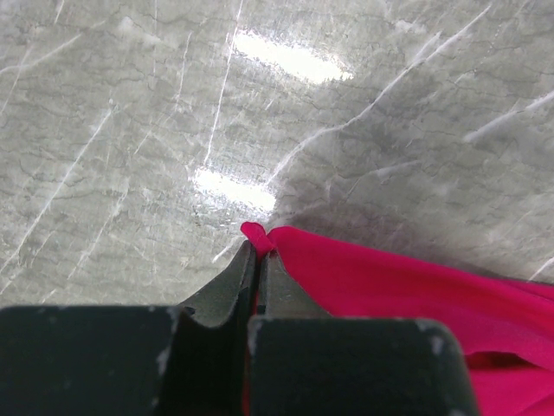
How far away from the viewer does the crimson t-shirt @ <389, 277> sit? 7.1 inches
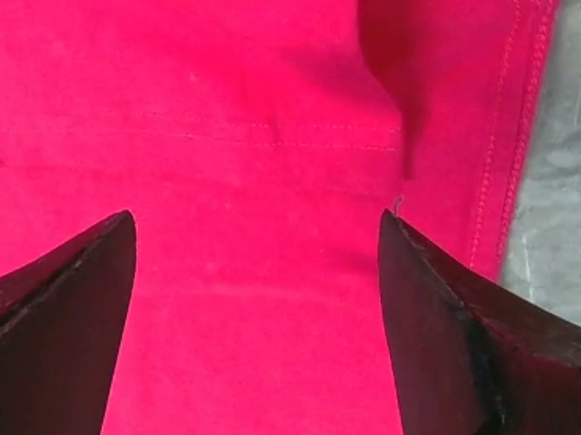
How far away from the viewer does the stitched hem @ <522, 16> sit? 6.6 inches
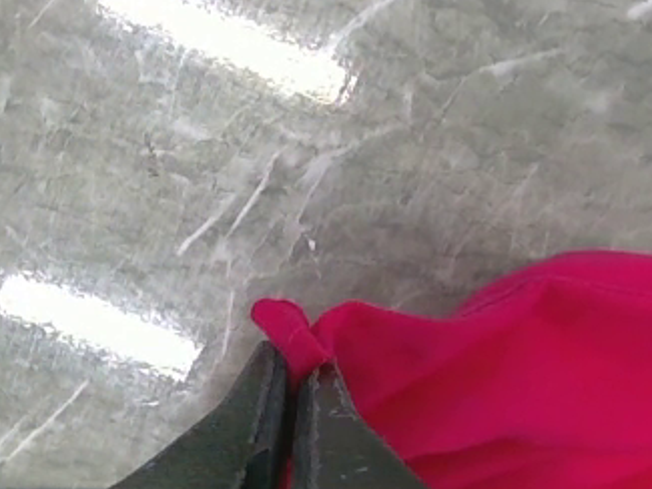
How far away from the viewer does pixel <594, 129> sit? 9.2 inches
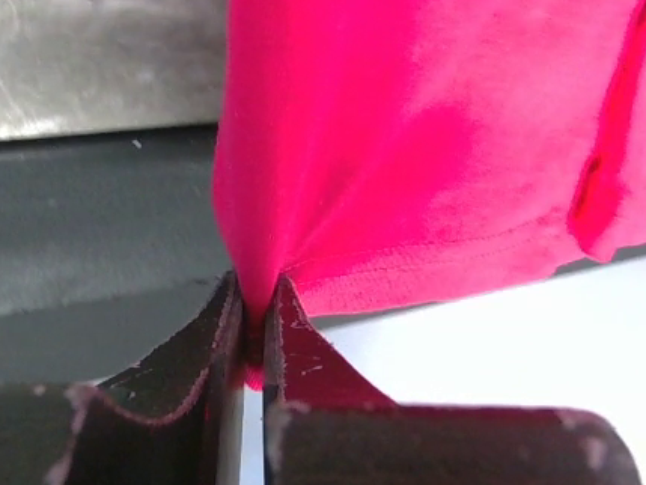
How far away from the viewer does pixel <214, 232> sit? 7.6 inches
